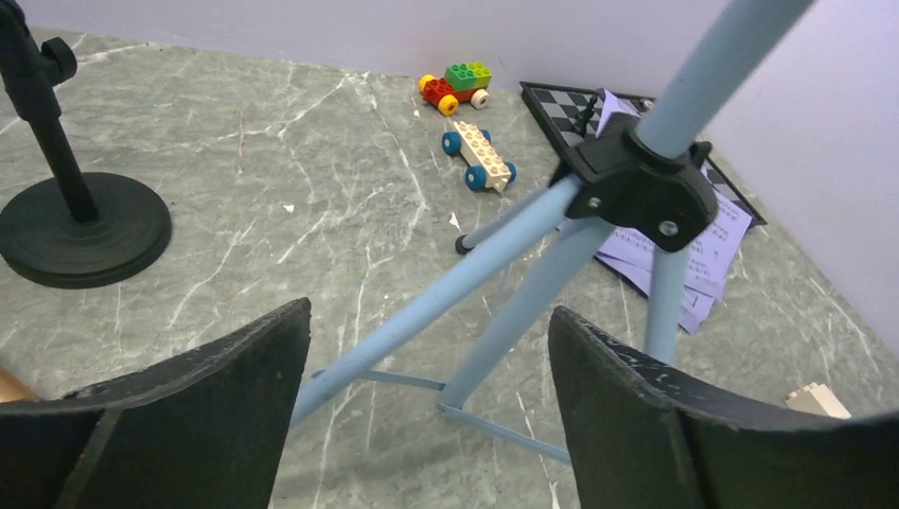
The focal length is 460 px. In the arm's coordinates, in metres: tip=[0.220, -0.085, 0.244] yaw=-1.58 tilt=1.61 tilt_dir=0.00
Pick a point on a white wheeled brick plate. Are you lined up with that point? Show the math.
White wheeled brick plate: pixel (482, 158)
Going straight down, the gripper lands at: (333, 494)
Offset right in the image ~ 0.113 m
Offset up in the image ~ 0.377 m
Image right, in the arm's axes = (cos(yaw), sin(yaw)) = (cos(-1.58), sin(-1.58)) = (-0.009, -1.000)
Image up, in the arm's axes = (-sin(yaw), cos(yaw)) = (1.000, -0.009)
Move = offset right * image right + offset up * image up = 0.113 * (-0.009, -1.000) + 0.377 * (1.000, -0.009) = (0.376, -0.116) m
Target = tip + move = (0.220, -0.085) + (0.376, -0.116) = (0.596, -0.201) m
Length of the move = sqrt(0.376**2 + (-0.116)**2) = 0.393 m
Lined up (within 0.02 m)? 0.393 >= 0.02, so no
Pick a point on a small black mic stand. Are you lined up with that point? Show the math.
Small black mic stand: pixel (80, 223)
Going straight down, the gripper lands at: (333, 494)
Offset right in the image ~ -0.233 m
Offset up in the image ~ 0.171 m
Image right, in the arm's axes = (cos(yaw), sin(yaw)) = (cos(-1.58), sin(-1.58)) = (-0.009, -1.000)
Image up, in the arm's axes = (-sin(yaw), cos(yaw)) = (1.000, -0.009)
Move = offset right * image right + offset up * image up = -0.233 * (-0.009, -1.000) + 0.171 * (1.000, -0.009) = (0.173, 0.231) m
Target = tip + move = (0.220, -0.085) + (0.173, 0.231) = (0.393, 0.146) m
Length of the move = sqrt(0.173**2 + 0.231**2) = 0.289 m
Lined up (within 0.02 m)? 0.289 >= 0.02, so no
